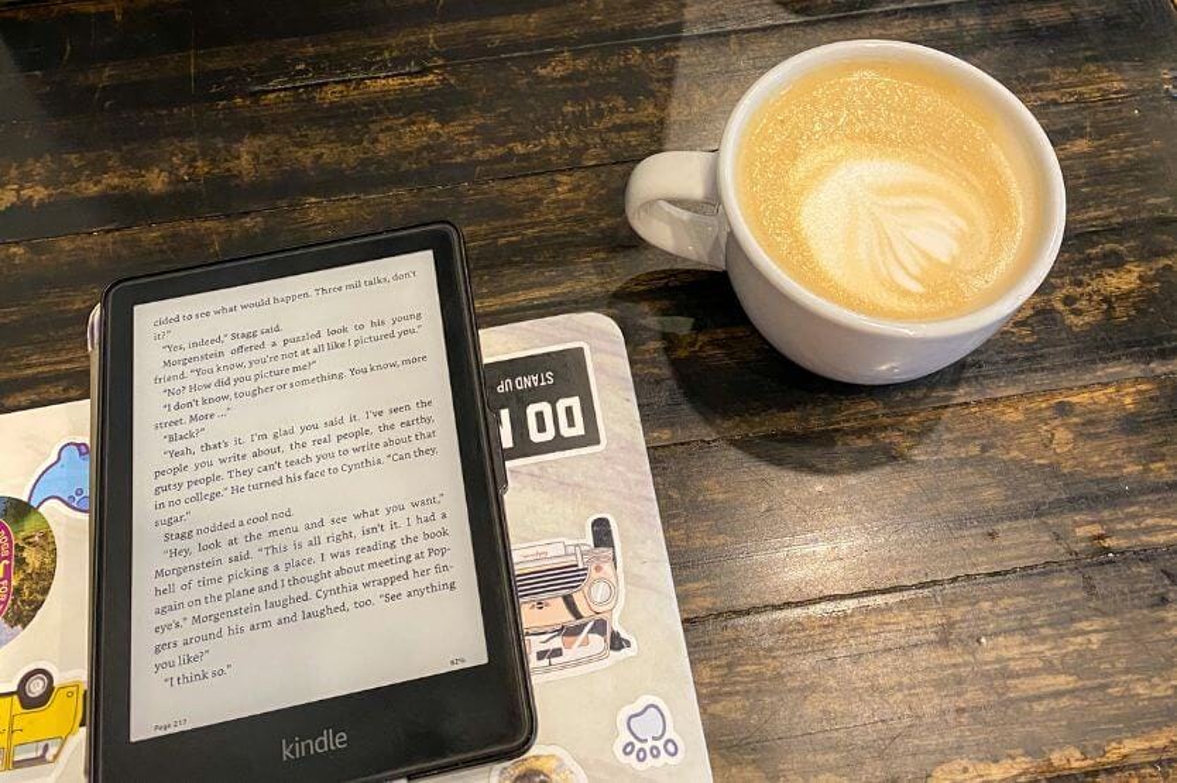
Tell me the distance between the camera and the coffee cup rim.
39 cm.
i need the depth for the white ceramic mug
39 cm.
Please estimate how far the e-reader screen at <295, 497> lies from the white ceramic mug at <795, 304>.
16 cm.
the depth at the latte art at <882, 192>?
42 cm.
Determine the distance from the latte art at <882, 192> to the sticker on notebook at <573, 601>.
16 cm.
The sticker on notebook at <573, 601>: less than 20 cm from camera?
No.
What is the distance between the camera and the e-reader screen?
41 cm.
